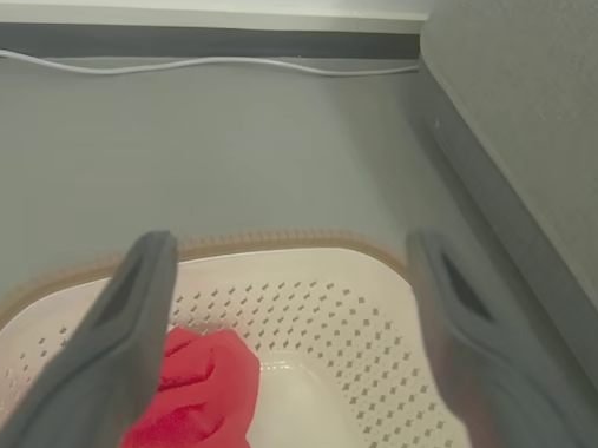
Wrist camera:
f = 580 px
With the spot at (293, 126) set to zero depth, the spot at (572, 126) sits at -204 millimetres.
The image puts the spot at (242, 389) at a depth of 407 millimetres.
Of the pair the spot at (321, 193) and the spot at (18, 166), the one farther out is the spot at (321, 193).
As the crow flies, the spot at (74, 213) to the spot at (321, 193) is 252 millimetres.
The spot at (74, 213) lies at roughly 529 millimetres from the camera.
